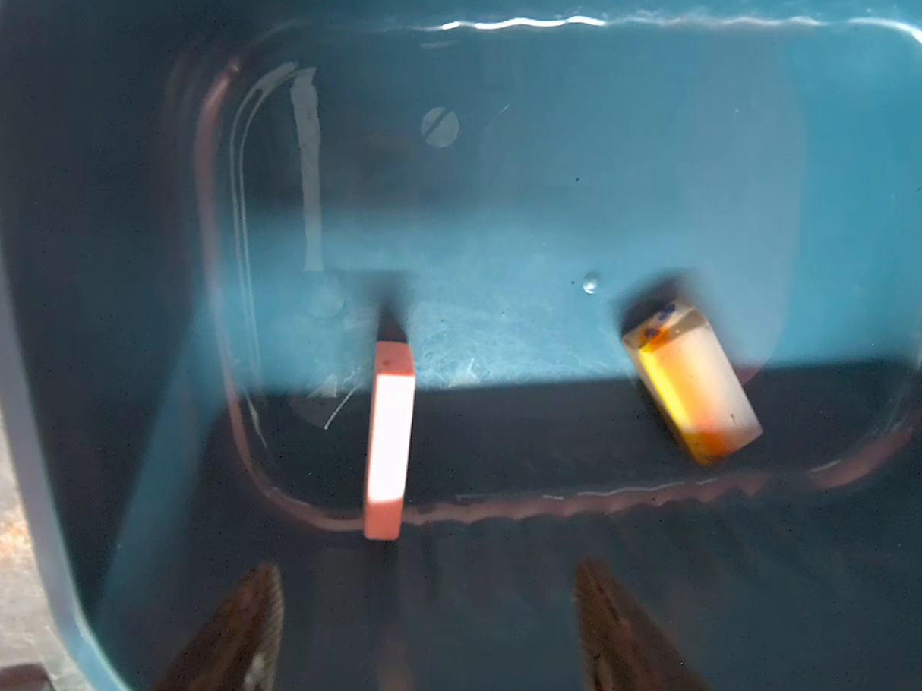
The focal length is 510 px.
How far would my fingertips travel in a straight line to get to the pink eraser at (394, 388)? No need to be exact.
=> Around 2 in.
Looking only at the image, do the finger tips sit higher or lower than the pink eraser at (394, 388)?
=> Lower.
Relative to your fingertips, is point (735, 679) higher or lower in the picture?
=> Lower.
